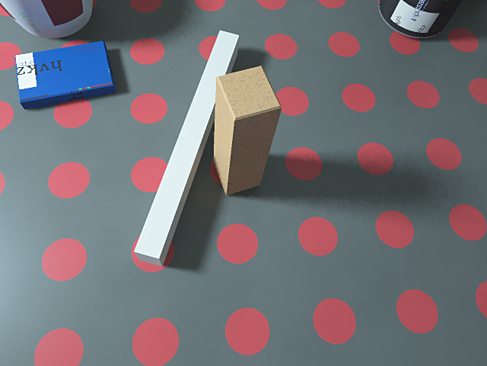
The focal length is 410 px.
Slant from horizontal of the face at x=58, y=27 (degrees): 74 degrees
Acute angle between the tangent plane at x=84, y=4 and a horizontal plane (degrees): 76 degrees
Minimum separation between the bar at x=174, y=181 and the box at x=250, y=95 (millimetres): 8 mm
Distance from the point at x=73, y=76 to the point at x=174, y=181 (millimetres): 102 mm
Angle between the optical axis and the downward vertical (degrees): 25 degrees
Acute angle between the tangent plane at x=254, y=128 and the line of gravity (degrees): 0 degrees
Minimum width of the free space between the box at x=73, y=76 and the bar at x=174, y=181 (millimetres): 53 mm
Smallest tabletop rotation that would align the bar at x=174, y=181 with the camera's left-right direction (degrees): 75 degrees
